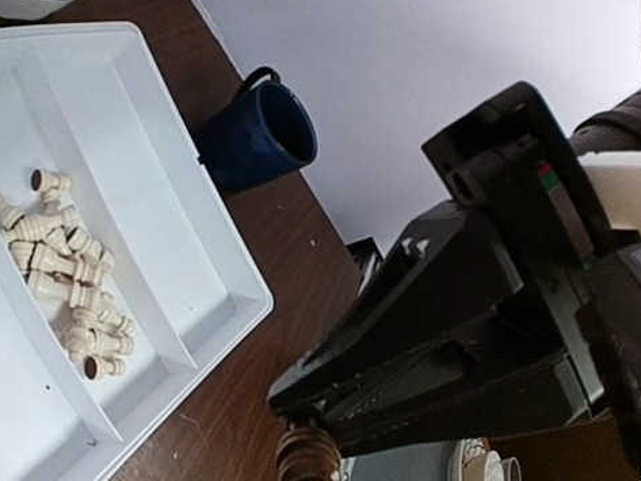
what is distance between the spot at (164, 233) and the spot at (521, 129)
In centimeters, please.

30.3 centimeters.

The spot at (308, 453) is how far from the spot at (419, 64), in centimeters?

51.7 centimeters.

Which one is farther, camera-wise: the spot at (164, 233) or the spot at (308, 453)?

The spot at (164, 233).

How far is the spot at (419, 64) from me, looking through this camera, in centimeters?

52.6 centimeters.

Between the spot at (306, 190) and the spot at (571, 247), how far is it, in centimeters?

49.6 centimeters.

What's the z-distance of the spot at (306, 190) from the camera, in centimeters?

58.3 centimeters.

